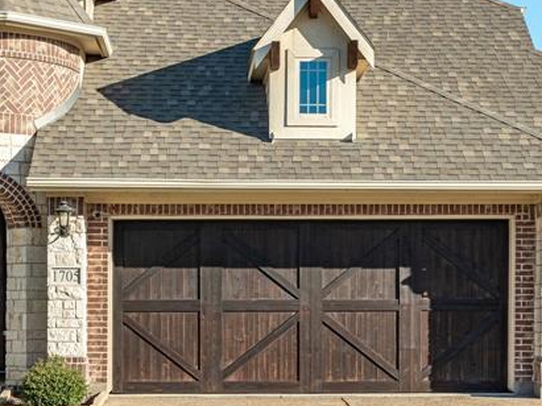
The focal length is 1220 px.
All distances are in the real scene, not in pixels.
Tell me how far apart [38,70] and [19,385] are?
14.6ft

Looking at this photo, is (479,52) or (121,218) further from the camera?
(479,52)

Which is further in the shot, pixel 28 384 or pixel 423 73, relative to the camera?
pixel 423 73

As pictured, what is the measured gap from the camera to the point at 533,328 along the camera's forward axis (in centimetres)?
1737

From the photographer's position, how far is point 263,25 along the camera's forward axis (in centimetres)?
1946

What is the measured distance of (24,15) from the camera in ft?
54.8

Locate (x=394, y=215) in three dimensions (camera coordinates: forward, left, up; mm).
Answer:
(17318, -1739, -171)

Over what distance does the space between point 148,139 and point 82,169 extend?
3.80ft

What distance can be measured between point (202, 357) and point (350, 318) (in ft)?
7.12

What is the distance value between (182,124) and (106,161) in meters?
1.41

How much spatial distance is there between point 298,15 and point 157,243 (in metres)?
3.79

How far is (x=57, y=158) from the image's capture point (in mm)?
16527

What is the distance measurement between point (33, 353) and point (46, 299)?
2.60 feet

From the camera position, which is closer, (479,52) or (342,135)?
(342,135)

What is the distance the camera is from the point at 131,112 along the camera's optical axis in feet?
57.5

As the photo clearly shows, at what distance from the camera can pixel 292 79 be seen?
17340mm

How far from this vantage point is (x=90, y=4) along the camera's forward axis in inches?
760

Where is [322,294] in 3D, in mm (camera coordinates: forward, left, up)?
(17454, -724, -1296)

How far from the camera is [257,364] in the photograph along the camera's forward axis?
17.4 m

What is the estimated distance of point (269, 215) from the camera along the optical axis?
17.2 meters

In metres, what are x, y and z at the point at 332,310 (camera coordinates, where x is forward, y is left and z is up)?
(17.47, -0.87, -1.52)
